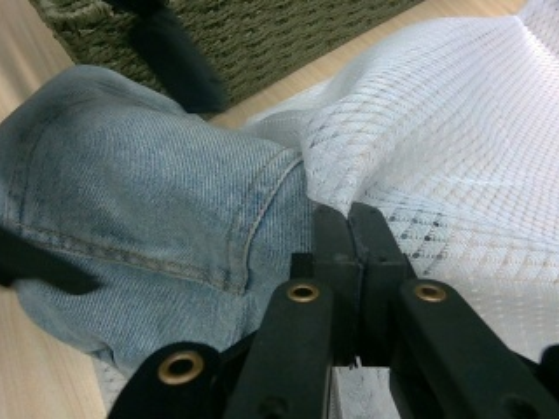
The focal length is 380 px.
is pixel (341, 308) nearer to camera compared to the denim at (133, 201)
Yes.
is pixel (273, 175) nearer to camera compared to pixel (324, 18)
Yes.
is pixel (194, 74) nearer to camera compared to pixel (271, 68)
Yes.
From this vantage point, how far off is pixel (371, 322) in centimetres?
8.0 cm.
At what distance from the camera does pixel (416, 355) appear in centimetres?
6.2 cm.
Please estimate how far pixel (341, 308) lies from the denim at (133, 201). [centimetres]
9.9 cm.
